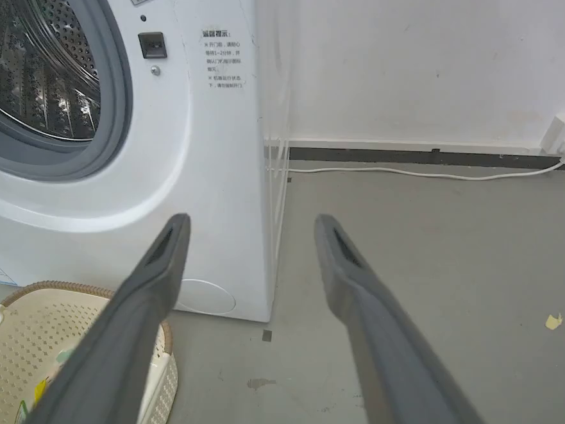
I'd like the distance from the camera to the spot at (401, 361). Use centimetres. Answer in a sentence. Measured from the camera, the spot at (401, 361) is 6.7 cm away.
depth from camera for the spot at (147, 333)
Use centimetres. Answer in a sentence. From where the picture was taken, the spot at (147, 333) is about 7.2 cm away.
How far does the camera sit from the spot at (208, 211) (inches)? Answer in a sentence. Looking through the camera, the spot at (208, 211) is about 14.8 in away.
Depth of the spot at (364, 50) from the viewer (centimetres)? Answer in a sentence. From where the picture was taken, the spot at (364, 50) is about 74.4 cm away.
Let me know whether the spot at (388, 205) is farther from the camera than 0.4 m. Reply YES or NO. YES.
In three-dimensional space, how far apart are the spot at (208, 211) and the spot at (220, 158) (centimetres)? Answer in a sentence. The vector from the spot at (208, 211) to the spot at (220, 158) has a length of 8.3 cm.
